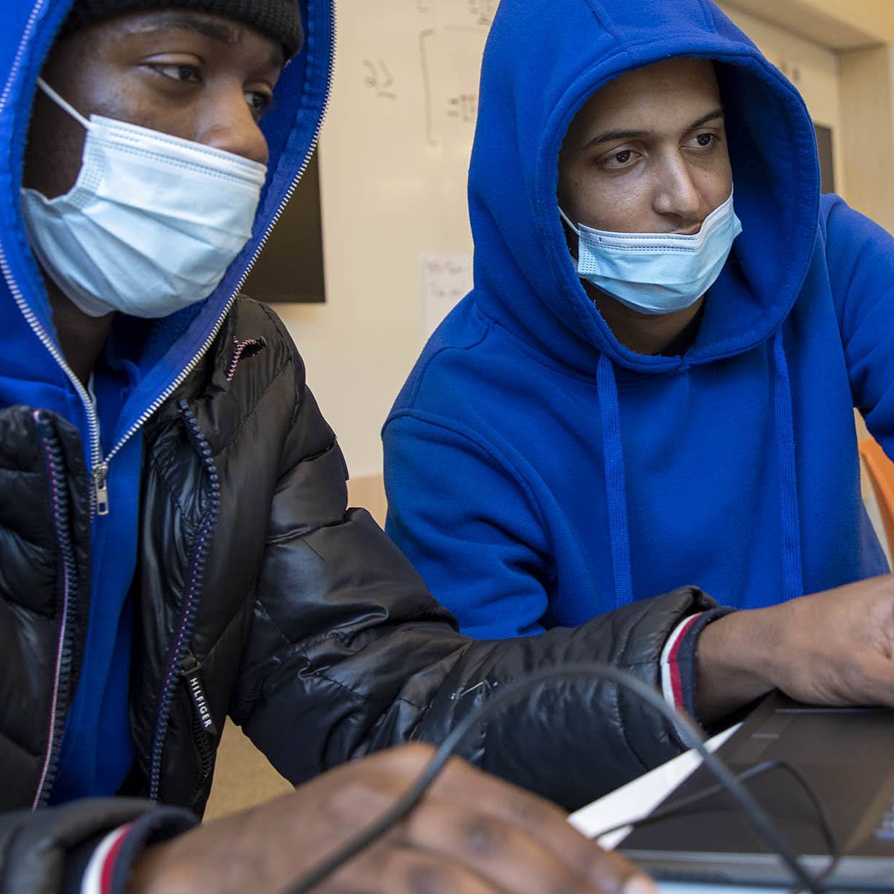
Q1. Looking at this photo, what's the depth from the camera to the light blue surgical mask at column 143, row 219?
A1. Around 1103 mm.

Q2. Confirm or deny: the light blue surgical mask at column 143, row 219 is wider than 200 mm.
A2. Nope.

